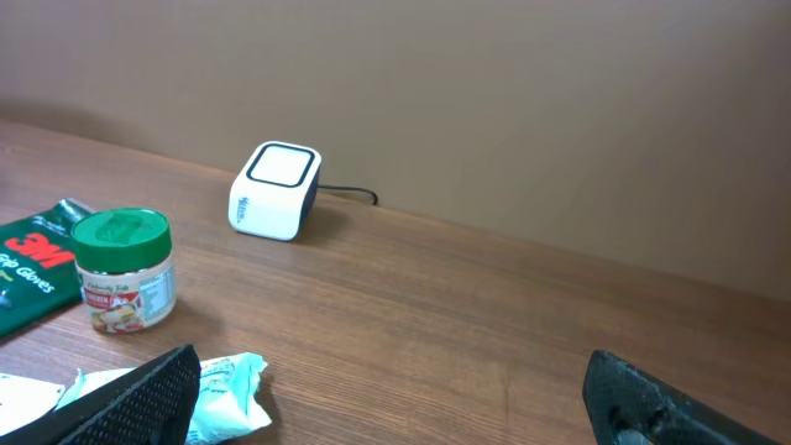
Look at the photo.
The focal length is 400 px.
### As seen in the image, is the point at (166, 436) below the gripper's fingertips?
Yes.

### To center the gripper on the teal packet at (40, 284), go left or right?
Left.

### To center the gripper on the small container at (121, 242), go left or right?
Left.

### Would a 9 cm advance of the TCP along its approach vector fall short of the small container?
Yes.

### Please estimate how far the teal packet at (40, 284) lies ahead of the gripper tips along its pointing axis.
20.7 cm.

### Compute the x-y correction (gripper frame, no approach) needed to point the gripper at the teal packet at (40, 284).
Left by 29.7 cm / down by 11.6 cm.

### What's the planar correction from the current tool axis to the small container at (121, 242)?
Left by 20.1 cm / down by 6.6 cm.

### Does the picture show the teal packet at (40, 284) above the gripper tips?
Yes.

